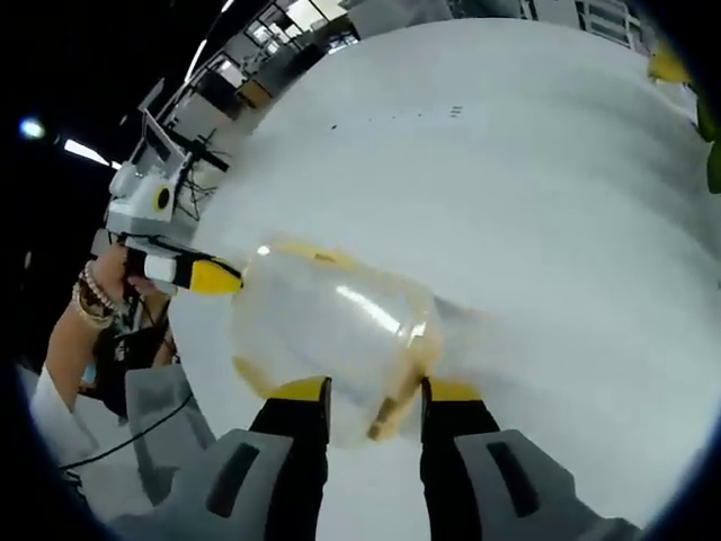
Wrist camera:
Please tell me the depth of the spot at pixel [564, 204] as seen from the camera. 147mm from the camera.
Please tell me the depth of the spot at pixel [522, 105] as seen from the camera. 190mm from the camera.
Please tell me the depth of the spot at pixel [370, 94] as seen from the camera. 346mm from the camera.
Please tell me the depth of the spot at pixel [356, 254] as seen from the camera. 239mm from the camera.
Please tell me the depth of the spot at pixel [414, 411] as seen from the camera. 164mm from the camera.
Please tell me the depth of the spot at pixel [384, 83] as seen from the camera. 339mm from the camera.
